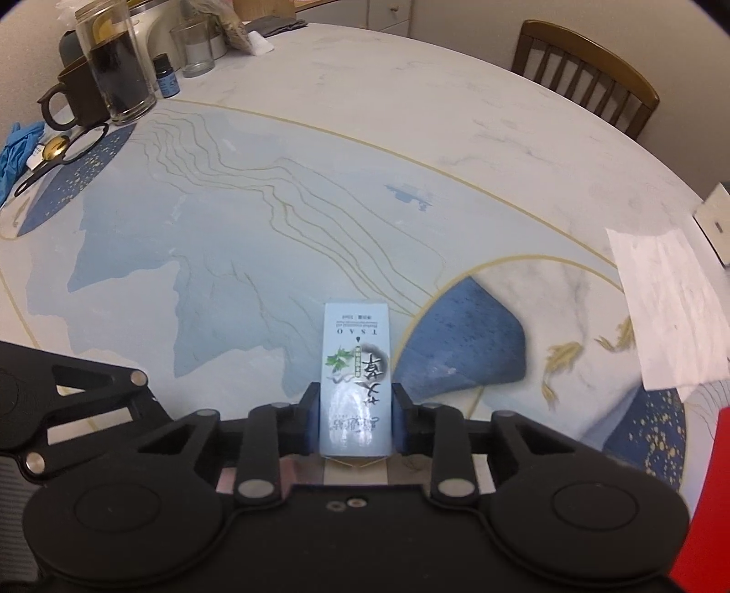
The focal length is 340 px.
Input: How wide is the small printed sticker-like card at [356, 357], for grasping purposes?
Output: 2.6 centimetres
